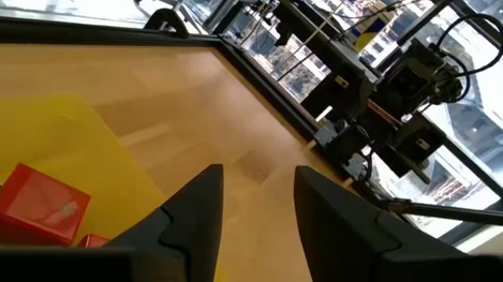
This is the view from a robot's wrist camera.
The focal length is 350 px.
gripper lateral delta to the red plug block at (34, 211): Left 13.4 cm
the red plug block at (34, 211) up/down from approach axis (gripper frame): Down 7.8 cm
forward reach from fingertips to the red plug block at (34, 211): 9.3 cm
